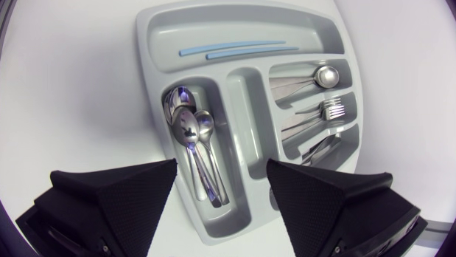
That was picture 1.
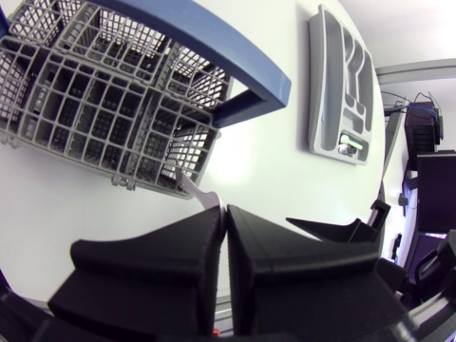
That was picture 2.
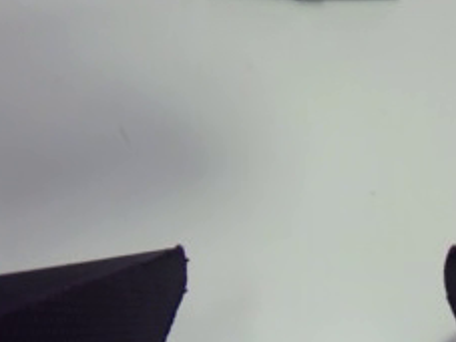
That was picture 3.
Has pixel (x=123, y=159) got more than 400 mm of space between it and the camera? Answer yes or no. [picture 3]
No
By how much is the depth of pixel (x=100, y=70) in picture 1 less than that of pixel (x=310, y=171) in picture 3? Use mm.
103 mm
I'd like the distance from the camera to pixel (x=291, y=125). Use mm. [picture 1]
Roughly 253 mm
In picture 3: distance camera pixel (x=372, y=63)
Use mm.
Roughly 268 mm
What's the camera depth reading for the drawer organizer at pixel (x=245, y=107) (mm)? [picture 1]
Roughly 207 mm
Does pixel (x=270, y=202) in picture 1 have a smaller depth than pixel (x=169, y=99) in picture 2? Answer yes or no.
No
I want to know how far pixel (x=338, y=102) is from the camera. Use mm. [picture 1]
Roughly 289 mm
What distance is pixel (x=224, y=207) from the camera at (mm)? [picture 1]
Roughly 208 mm
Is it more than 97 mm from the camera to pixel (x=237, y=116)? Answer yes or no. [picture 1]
Yes
